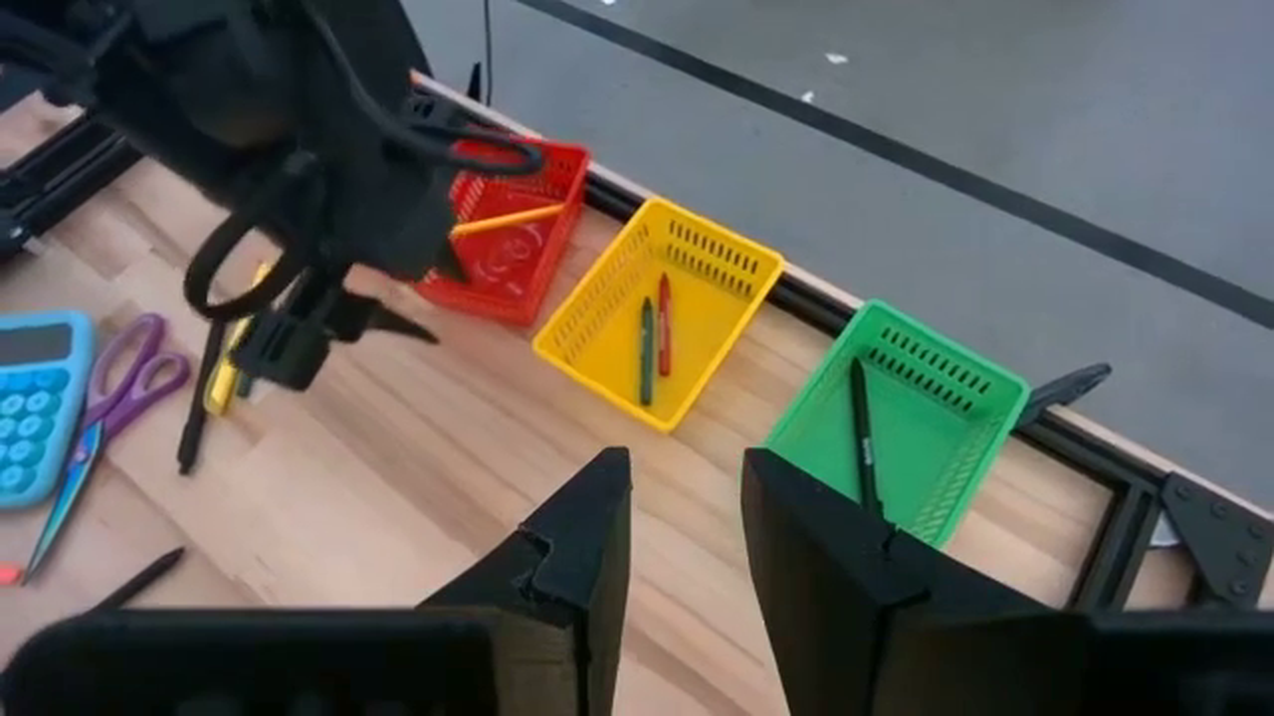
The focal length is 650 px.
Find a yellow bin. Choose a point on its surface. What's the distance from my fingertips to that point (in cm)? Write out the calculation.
Where the fingertips would meet: pixel (695, 472), depth ≈ 10.9 cm
Yellow bin: pixel (723, 269), depth ≈ 49.0 cm
Forward = object depth − fingertip depth = 49.0 − 10.9 = 38.1 cm
Right of the fingertips ≈ 5.9 cm
Down from the fingertips ≈ -8.9 cm
Straight-line distance = √(forward² + right² + down²) = √(38.1² + 5.9² + (-8.9)²) = 39.6 cm
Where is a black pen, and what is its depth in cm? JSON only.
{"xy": [864, 450], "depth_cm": 43.5}
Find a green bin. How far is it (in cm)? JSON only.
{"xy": [944, 396], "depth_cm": 44.3}
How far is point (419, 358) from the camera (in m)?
0.50
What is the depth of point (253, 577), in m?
0.43
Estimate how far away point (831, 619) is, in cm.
7.2
